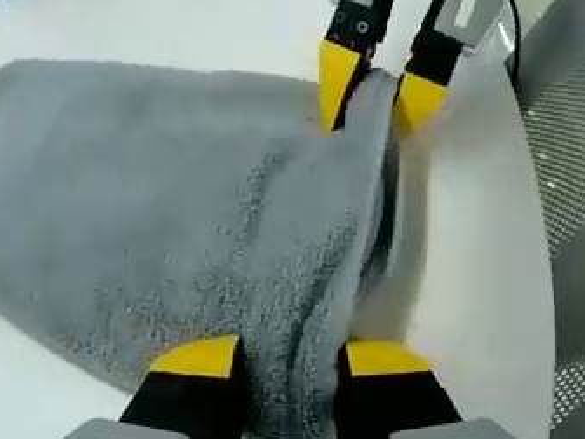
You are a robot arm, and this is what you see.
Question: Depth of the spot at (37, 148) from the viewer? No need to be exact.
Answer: 196 mm

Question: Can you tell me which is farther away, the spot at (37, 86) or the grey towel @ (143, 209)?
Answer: The spot at (37, 86)

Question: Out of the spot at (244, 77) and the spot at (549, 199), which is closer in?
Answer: The spot at (549, 199)

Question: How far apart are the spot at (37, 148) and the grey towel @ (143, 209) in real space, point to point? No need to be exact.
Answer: 109 mm

